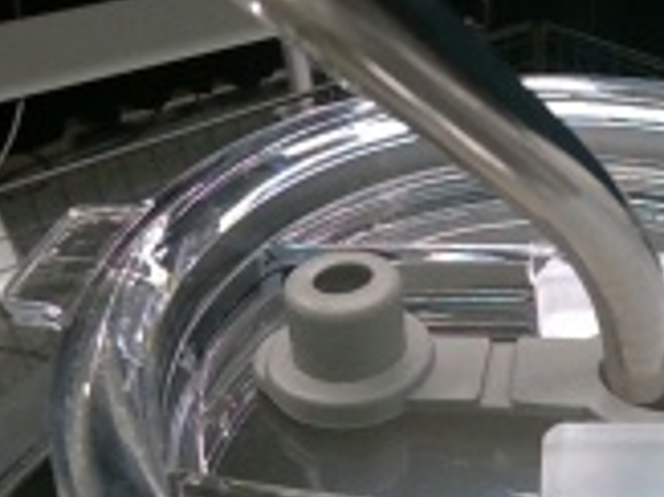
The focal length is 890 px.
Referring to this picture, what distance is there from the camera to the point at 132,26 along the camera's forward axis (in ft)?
6.835

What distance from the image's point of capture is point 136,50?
211.0 cm

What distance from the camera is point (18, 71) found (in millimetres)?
2012

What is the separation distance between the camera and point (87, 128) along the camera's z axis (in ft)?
7.744

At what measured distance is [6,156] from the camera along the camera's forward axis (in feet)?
7.381
